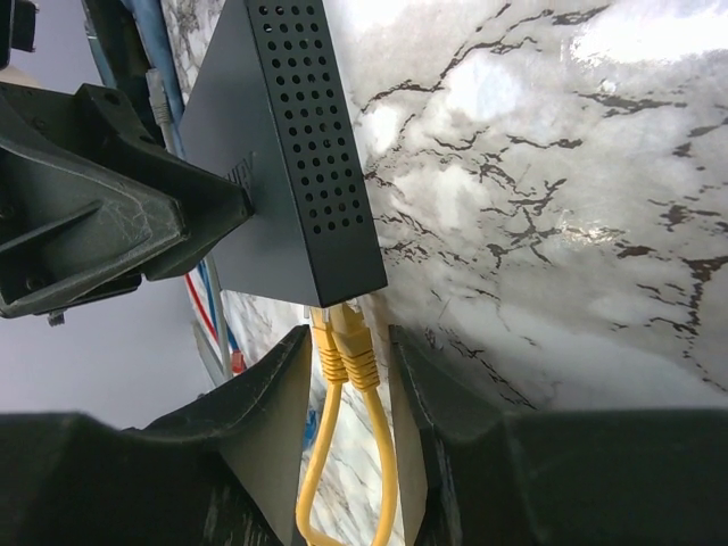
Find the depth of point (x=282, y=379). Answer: Looks like 96mm.
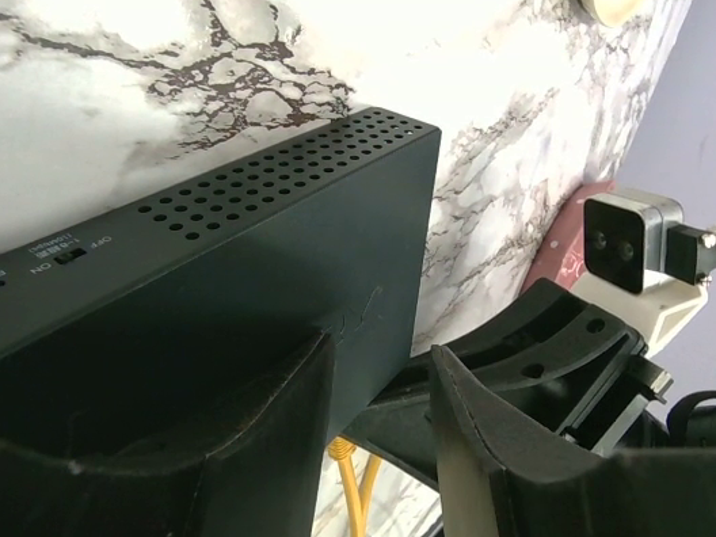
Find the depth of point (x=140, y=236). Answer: Looks like 103mm.
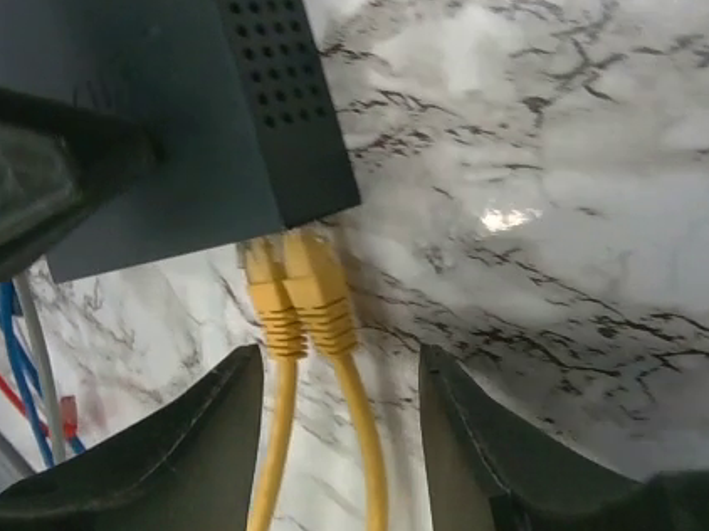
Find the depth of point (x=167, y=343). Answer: Looks like 266mm.
